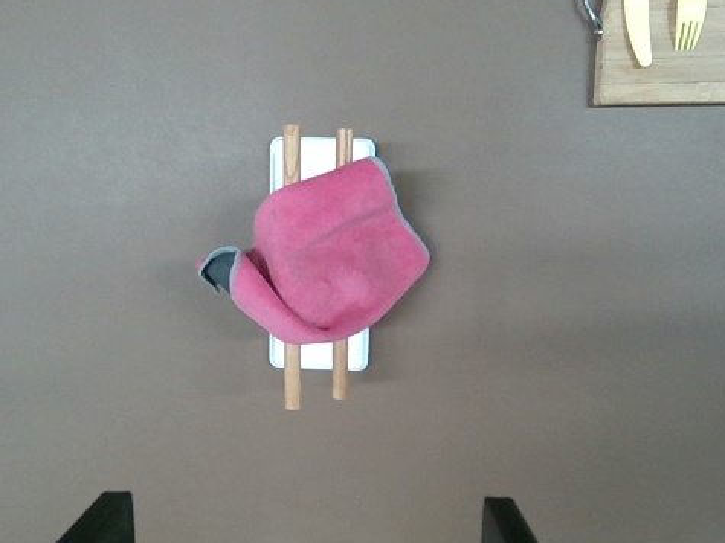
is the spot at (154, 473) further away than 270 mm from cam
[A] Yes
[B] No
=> A
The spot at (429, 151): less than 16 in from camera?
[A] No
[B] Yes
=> A
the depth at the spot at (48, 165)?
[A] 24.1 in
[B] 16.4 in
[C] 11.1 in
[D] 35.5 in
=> A
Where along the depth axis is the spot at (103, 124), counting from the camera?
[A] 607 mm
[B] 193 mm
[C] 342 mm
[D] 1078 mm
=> A
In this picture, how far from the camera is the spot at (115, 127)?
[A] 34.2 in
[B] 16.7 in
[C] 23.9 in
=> C
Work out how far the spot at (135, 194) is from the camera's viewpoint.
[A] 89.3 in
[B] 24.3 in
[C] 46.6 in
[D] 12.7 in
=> B
